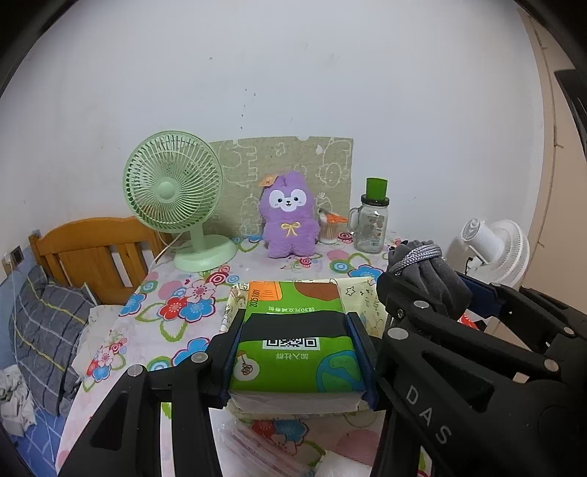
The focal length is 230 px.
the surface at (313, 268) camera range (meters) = 0.50
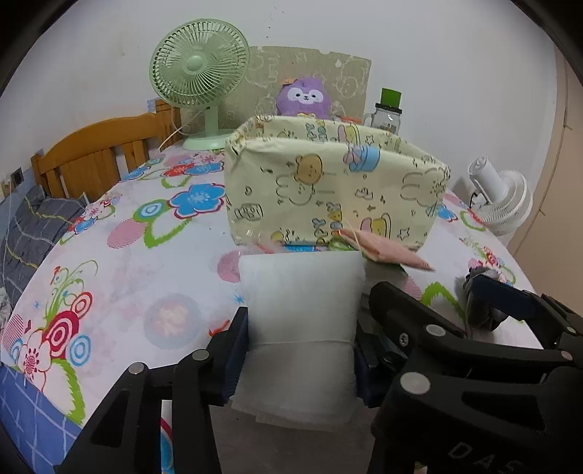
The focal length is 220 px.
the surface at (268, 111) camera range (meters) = 0.55
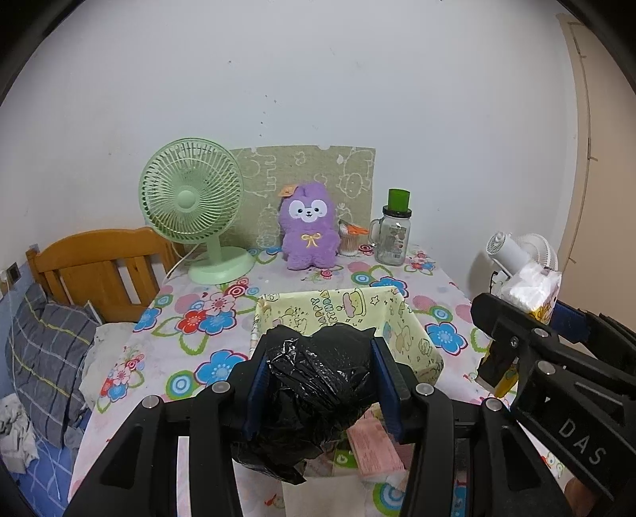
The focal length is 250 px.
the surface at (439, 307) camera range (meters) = 0.45
